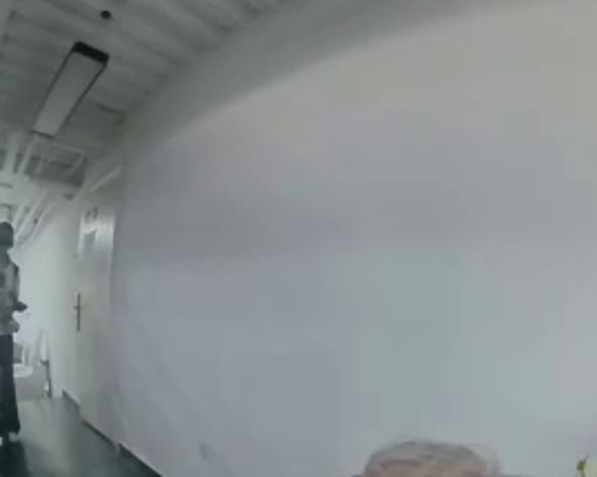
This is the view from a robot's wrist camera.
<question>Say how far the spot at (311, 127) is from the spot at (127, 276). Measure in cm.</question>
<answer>175.6</answer>
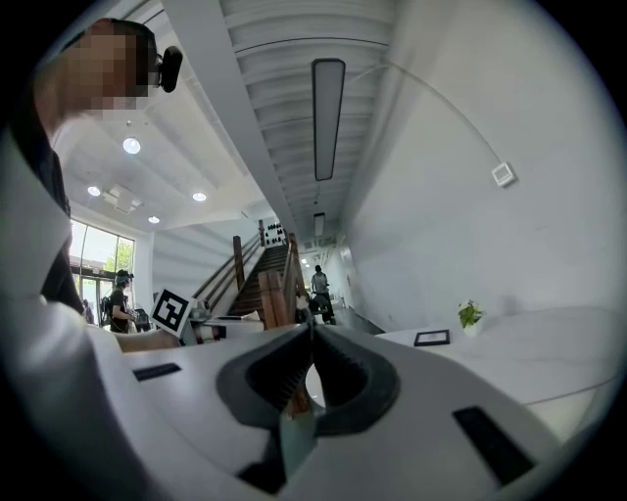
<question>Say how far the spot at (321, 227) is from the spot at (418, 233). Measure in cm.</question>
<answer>244.9</answer>
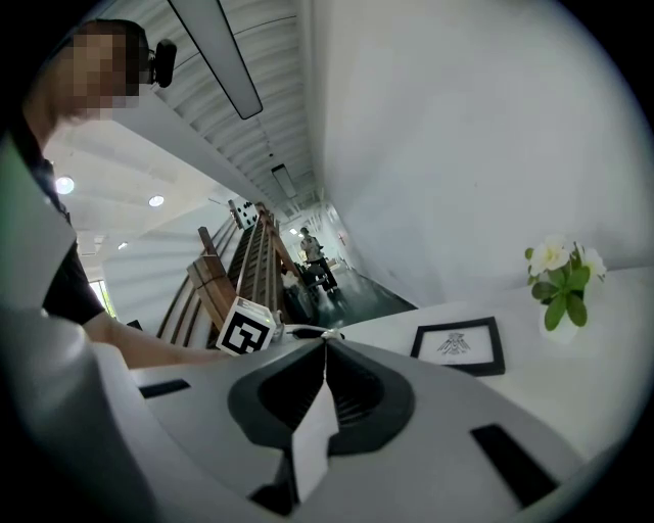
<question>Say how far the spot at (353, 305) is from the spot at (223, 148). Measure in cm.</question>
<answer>300.3</answer>
